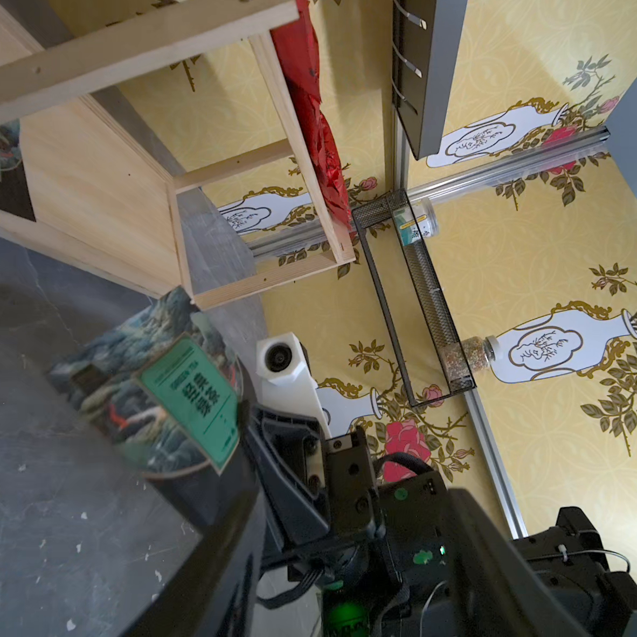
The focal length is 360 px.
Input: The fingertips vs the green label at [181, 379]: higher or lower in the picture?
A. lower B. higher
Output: A
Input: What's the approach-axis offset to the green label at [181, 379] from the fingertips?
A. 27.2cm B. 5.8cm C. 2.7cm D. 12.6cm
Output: B
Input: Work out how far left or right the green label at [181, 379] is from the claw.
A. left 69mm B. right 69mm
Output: A
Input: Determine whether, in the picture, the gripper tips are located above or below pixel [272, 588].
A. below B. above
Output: B
